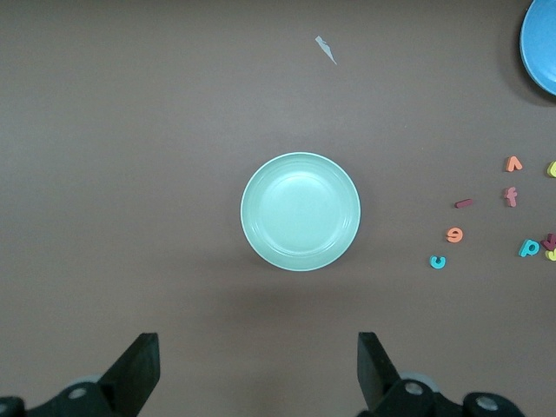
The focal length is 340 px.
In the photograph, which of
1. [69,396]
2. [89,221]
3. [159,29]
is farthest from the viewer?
[89,221]

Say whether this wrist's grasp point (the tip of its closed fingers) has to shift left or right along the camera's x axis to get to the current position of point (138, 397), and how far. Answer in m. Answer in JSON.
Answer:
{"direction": "left", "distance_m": 0.045}

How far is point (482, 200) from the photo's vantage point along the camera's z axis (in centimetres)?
57.0

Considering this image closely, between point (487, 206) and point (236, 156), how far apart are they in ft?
1.433

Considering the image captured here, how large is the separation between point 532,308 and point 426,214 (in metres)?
0.254

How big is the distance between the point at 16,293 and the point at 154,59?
0.487m

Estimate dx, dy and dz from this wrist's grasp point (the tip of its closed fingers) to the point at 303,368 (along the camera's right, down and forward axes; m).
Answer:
(0.052, 0.222, 0.444)

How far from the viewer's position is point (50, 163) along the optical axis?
22.93 inches

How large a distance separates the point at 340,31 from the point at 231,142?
0.835 ft

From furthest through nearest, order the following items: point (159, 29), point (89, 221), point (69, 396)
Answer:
point (89, 221) → point (159, 29) → point (69, 396)

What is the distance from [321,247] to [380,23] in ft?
1.243

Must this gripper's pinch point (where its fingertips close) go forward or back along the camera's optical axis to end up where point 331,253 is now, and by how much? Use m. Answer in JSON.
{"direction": "forward", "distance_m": 0.402}

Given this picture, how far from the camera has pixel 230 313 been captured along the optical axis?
23.67 inches

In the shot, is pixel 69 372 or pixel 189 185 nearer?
pixel 189 185

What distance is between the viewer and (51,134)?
0.577 m

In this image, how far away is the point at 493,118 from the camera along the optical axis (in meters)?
0.555

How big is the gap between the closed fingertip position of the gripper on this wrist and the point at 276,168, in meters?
0.419

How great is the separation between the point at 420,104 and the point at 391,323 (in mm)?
380

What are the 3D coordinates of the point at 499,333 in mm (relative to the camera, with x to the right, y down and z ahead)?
(389, 214, 592)

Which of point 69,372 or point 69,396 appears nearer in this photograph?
point 69,396

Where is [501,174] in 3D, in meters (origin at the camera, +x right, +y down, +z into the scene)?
(0.374, -0.065, 0.565)

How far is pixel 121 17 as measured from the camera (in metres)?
0.554

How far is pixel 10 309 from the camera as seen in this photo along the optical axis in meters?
0.612

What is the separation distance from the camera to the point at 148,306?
60.4 centimetres

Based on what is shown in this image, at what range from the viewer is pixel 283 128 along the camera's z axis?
0.566m

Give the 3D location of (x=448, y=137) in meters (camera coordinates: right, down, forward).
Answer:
(0.281, -0.125, 0.561)

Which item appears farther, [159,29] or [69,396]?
[159,29]
